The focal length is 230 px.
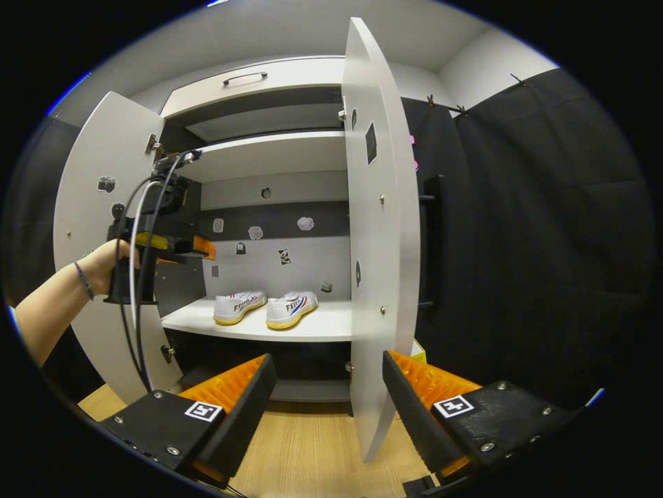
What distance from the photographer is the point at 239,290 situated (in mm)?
717

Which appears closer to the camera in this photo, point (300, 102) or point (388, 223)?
point (388, 223)

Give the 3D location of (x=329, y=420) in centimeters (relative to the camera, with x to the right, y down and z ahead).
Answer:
(-0.2, 53.2, 43.0)

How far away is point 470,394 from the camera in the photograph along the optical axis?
0.211ft

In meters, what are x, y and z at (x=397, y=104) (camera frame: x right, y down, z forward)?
(0.050, -0.123, 0.126)

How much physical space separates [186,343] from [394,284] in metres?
0.689

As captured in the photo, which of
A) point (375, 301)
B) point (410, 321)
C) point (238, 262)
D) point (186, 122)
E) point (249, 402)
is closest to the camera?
point (249, 402)

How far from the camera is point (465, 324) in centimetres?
83.1

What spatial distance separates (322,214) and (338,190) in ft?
0.345

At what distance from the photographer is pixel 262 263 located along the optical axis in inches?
28.23

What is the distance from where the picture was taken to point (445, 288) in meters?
0.825

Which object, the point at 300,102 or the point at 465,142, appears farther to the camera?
the point at 465,142

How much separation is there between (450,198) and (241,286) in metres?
0.924

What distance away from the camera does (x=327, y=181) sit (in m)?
0.709

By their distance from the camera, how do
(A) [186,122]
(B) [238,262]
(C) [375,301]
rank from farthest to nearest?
(B) [238,262]
(A) [186,122]
(C) [375,301]

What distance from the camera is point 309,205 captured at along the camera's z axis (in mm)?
712

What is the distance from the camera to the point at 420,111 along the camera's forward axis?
82.3 cm

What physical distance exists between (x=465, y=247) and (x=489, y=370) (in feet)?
2.334

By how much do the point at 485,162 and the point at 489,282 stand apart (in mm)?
620

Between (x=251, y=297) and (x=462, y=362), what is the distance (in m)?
1.059

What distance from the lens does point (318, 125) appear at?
0.633 m

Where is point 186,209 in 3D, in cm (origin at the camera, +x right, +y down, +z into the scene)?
(-47.8, -15.3, 60.1)
